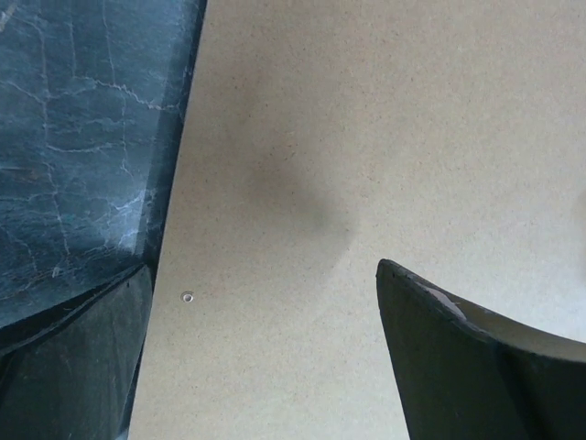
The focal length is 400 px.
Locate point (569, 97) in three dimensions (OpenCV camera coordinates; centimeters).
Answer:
(12.9, -5.7, 19.3)

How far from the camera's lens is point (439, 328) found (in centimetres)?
9.6

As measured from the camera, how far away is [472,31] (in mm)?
161

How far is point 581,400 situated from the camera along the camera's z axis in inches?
2.19

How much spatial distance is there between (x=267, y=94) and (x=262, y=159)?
23 millimetres

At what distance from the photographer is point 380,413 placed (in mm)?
226

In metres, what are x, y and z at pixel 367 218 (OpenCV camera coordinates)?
(0.033, -0.001, 0.178)

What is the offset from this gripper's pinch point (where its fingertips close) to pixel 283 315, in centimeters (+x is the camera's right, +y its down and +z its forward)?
(0.8, 2.5, 3.2)

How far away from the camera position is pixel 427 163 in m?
0.179

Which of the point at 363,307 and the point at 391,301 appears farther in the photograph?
the point at 363,307

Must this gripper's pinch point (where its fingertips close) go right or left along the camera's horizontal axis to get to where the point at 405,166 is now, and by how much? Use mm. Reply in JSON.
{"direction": "right", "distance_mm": 61}

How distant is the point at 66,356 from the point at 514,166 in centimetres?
20.2

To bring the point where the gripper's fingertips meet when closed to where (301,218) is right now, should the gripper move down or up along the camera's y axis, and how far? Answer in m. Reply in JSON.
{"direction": "up", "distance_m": 0.020}

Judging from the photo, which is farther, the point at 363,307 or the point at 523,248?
the point at 523,248

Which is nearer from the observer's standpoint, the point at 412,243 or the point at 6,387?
the point at 6,387

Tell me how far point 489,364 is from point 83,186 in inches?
4.48

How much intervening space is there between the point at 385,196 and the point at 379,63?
0.056m

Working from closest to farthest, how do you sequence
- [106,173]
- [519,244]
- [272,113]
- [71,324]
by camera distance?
[71,324] < [106,173] < [272,113] < [519,244]

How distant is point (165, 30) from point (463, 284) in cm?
18.4

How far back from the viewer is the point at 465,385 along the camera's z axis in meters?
0.085

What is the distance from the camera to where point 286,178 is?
156mm

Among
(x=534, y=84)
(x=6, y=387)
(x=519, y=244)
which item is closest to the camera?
(x=6, y=387)

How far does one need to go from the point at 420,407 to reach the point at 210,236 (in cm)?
9.1

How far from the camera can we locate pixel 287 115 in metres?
0.145

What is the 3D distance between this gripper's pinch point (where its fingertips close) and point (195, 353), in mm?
54

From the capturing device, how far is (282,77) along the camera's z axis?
0.452 feet

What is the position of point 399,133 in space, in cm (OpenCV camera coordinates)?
(4.4, -3.6, 16.6)
